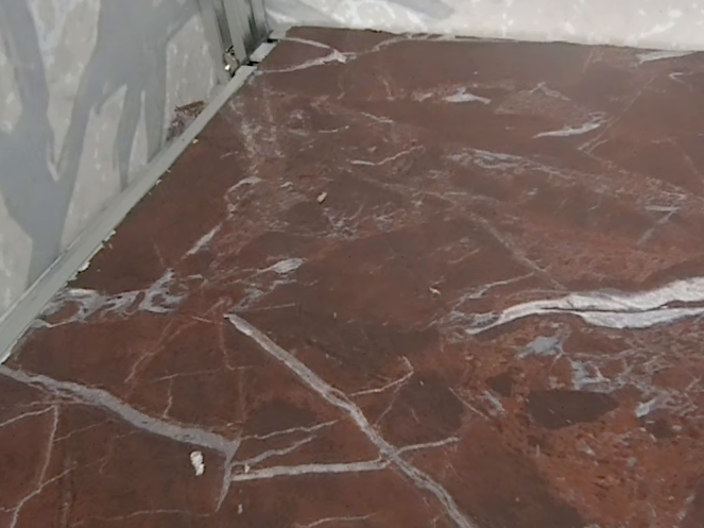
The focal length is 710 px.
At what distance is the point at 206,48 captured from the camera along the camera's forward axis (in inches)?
19.37

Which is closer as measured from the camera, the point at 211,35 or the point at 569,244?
the point at 569,244

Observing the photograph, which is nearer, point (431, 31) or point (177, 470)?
point (177, 470)

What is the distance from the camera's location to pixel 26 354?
27.4 centimetres

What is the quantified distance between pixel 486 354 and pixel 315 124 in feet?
0.55

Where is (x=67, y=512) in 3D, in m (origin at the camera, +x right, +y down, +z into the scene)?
(-0.089, 0.073, 0.222)

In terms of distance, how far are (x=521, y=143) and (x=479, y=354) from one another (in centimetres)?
12.5

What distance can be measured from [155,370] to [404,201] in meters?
0.13

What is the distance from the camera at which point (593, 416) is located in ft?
0.74

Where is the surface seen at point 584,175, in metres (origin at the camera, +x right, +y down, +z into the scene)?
(0.102, -0.036, 0.313)

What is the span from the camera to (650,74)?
0.37 metres

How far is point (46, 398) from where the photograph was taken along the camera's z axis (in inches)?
10.09

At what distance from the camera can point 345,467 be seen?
22.2 cm

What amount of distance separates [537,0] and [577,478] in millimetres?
306

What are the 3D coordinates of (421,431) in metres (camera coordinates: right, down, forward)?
(0.022, 0.051, 0.228)

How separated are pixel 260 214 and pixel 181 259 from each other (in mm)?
40

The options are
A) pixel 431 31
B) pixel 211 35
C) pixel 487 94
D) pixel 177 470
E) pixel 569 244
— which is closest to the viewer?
pixel 177 470

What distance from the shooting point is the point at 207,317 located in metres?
0.28

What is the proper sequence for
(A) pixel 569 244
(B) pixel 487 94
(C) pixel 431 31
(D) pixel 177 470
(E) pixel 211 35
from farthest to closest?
(E) pixel 211 35
(C) pixel 431 31
(B) pixel 487 94
(A) pixel 569 244
(D) pixel 177 470

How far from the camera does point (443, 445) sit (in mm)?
224

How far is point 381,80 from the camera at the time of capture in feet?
1.29

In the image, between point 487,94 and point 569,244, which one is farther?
point 487,94

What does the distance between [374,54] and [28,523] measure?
0.963 ft
